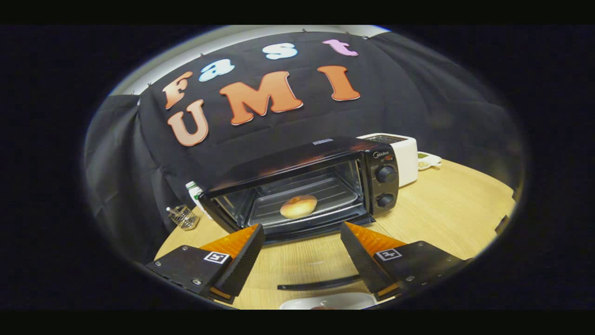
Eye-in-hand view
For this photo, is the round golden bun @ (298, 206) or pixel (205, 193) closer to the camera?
Closer: pixel (205, 193)
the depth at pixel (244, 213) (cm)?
It's 32.5 cm away.
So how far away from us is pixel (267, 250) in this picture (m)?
About 0.296 m.
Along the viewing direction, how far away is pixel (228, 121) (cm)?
That's 67.8 cm.
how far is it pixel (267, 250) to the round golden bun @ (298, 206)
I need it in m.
Approximately 0.147 m.
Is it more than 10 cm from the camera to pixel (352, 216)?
Yes
